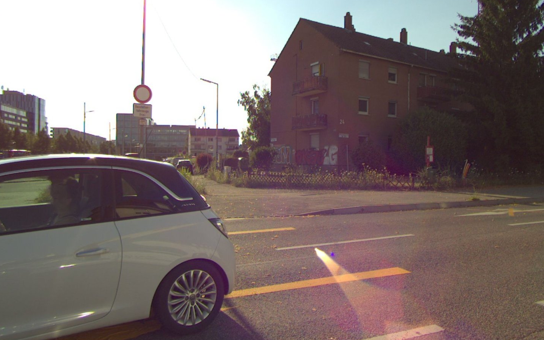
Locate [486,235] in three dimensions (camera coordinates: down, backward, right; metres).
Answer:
(1.16, -7.15, 3.95)

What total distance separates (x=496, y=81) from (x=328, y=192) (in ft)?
71.9

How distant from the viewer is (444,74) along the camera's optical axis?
3573 cm

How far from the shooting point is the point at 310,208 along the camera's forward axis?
1010 centimetres

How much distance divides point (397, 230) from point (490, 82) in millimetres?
26003

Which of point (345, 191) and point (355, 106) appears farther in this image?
point (355, 106)

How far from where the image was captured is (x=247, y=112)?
58020 millimetres

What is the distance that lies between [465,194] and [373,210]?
5.16 meters

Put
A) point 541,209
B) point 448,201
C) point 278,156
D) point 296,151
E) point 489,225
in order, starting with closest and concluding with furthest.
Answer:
1. point 489,225
2. point 541,209
3. point 448,201
4. point 296,151
5. point 278,156

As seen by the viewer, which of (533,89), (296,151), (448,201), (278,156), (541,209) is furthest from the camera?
(278,156)

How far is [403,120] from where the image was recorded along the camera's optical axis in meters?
28.0

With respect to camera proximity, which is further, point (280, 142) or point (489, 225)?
point (280, 142)

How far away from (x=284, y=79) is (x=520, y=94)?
17907 millimetres

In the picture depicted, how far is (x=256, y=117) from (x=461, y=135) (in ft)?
109

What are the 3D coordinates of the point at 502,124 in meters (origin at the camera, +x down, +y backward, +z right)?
(-3.02, -26.10, 15.67)

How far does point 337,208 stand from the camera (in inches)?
408

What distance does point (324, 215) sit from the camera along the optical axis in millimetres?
9417

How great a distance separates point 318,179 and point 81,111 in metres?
45.5

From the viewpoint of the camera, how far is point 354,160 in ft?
84.6

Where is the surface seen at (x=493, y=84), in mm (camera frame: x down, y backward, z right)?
(-6203, -28900, 16781)

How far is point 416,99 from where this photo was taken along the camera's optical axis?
33457 mm

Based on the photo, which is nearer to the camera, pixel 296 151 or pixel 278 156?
pixel 296 151

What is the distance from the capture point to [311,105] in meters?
32.7
